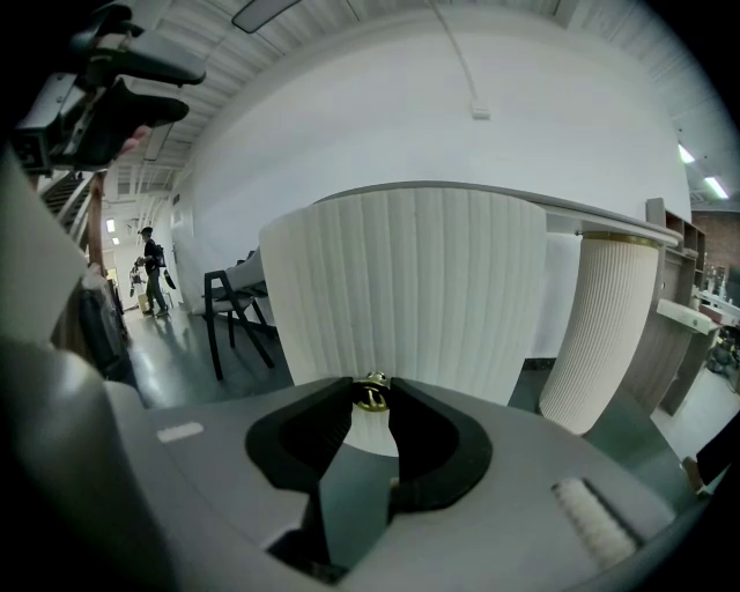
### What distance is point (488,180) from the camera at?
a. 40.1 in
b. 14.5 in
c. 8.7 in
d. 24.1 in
d

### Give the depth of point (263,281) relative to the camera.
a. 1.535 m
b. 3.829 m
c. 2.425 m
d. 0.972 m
d

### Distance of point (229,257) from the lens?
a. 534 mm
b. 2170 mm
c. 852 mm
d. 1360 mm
d

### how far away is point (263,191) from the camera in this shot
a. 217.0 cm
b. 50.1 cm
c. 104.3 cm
c

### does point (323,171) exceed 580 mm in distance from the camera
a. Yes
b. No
a

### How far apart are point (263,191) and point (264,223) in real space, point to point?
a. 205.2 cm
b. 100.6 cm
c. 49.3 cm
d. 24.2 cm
d

